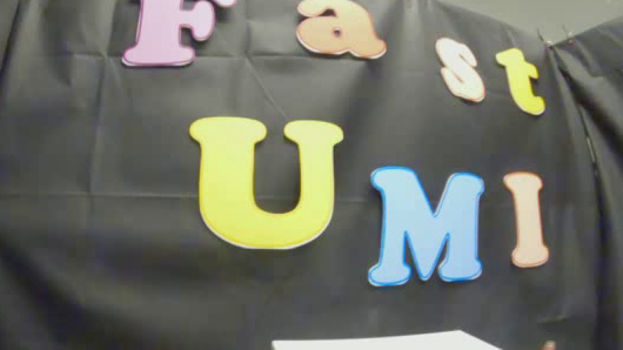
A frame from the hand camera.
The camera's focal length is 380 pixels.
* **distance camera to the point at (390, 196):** 94.1 cm
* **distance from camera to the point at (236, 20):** 94.7 cm
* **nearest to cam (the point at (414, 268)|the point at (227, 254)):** The point at (227, 254)
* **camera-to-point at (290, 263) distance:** 82.4 cm
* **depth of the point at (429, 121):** 103.0 cm
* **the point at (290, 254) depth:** 83.0 cm
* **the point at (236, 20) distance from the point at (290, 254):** 70.7 cm
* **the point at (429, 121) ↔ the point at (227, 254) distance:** 68.7 cm
